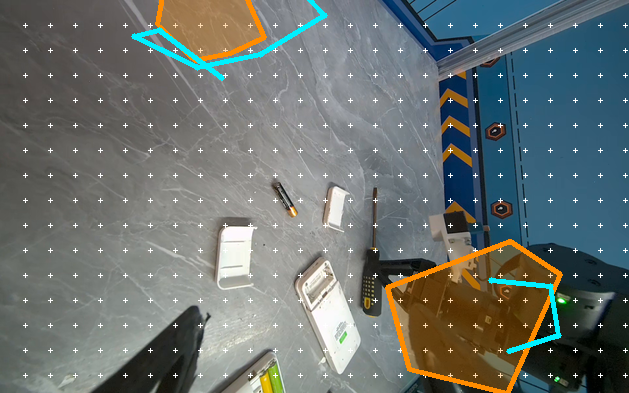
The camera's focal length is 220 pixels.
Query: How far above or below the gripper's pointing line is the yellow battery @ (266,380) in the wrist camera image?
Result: 17.2 cm down relative to the gripper axis.
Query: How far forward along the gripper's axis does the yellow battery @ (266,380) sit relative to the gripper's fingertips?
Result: Still 5.9 cm.
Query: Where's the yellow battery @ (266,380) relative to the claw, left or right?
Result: Should be left.
